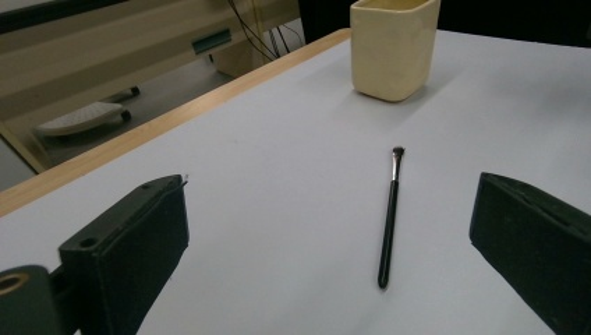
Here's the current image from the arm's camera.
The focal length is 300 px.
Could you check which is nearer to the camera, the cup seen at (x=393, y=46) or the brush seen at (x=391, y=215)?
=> brush
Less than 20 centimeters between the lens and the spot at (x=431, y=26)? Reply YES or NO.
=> NO
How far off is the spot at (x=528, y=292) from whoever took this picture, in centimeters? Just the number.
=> 7.4
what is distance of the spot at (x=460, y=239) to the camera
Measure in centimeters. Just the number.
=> 22.6
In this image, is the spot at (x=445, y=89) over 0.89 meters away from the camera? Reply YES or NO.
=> NO
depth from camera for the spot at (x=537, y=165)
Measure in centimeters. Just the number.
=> 27.2
